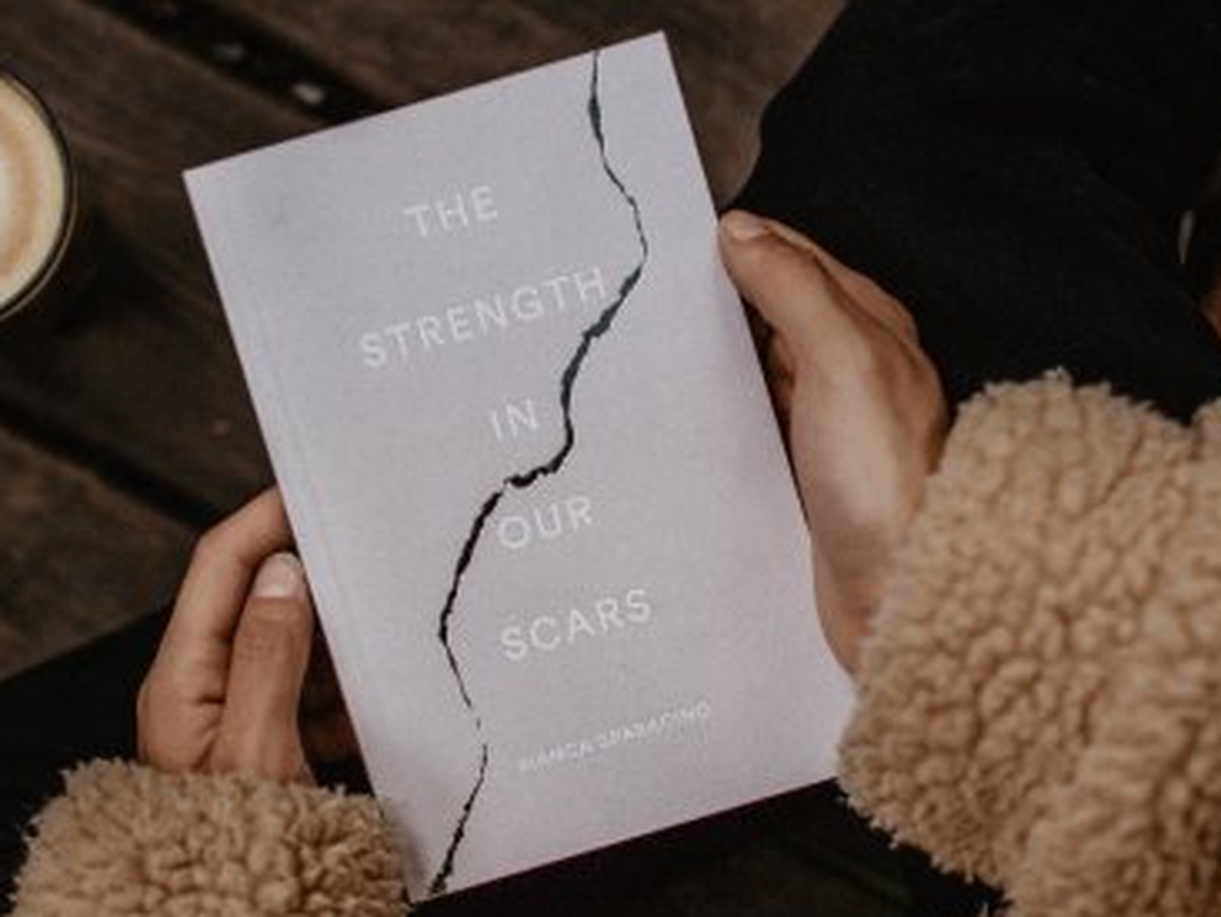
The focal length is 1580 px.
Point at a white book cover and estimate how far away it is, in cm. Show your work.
Position in the image: (528, 461)
Endpoints: (428, 101), (628, 835)
Apparent size = √((628 - 428)² + (835 - 101)²) = 761 px
Real size ≈ 20.2 cm
Distance from the camera = focal length × real size / apparent size = 1580 × 20.2 / 761 = 41.9 cm
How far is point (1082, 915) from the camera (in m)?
0.349
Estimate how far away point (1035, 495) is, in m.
0.351
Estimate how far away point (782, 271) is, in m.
0.400
